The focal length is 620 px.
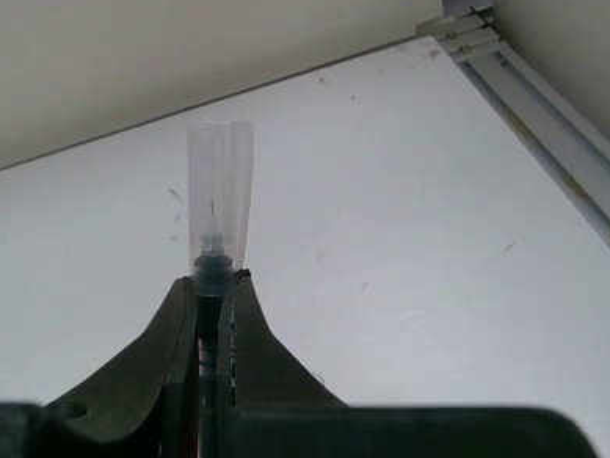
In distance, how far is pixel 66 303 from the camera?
17.15 inches

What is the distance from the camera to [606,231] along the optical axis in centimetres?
40.9

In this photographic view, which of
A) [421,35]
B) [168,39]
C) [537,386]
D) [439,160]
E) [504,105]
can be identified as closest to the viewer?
[537,386]

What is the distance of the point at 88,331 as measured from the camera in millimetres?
413

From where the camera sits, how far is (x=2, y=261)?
484 mm

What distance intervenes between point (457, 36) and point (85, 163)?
0.37 m

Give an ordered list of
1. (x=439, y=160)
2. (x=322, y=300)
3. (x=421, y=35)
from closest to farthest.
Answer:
(x=322, y=300)
(x=439, y=160)
(x=421, y=35)

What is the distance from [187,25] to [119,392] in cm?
52.7

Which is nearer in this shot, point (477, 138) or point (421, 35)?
point (477, 138)

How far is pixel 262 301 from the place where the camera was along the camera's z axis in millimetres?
402

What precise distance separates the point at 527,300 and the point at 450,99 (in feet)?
0.68

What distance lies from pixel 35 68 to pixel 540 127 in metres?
0.44

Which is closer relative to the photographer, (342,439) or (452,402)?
(342,439)

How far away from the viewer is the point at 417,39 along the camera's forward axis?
58.9 centimetres

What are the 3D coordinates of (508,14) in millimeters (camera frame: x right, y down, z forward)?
(189, -200, 592)

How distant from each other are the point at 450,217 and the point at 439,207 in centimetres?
1.2

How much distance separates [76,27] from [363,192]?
0.986 ft

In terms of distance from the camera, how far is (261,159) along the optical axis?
0.51 metres

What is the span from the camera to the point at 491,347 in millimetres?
351

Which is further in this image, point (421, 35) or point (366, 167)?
point (421, 35)

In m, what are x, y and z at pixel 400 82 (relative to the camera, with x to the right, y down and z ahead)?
(0.082, -0.128, 0.548)

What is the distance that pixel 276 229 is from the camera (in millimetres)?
448

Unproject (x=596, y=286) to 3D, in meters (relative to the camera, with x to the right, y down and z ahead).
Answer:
(0.162, 0.032, 0.365)
